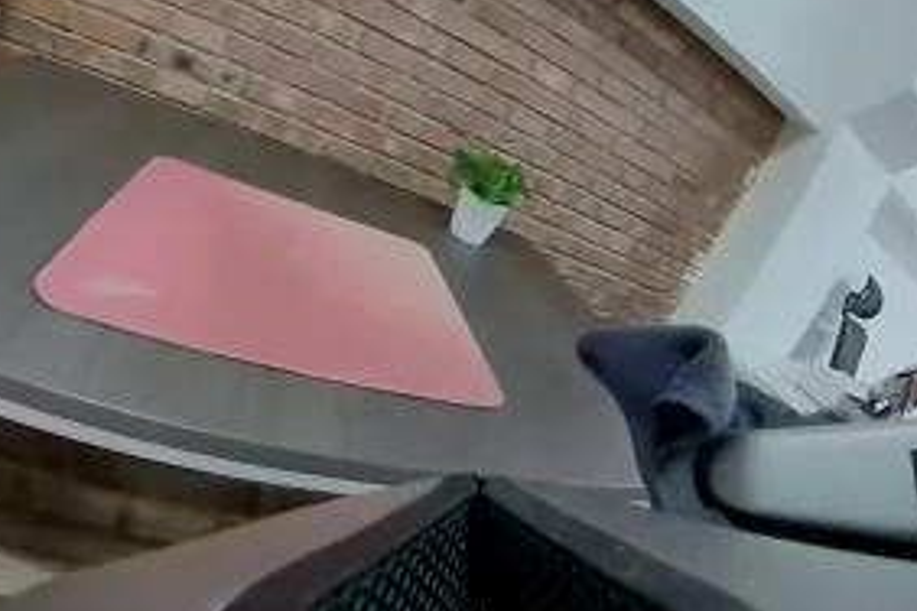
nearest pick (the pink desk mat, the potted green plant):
the pink desk mat
